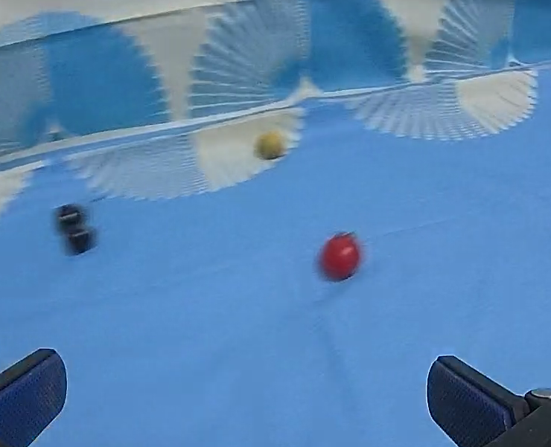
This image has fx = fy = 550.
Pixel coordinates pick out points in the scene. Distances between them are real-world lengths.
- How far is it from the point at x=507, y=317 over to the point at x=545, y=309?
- Somewhere around 0.032 meters.
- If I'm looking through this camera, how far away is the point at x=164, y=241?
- I'd say 0.479 meters.
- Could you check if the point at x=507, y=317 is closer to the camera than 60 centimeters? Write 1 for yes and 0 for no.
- 1
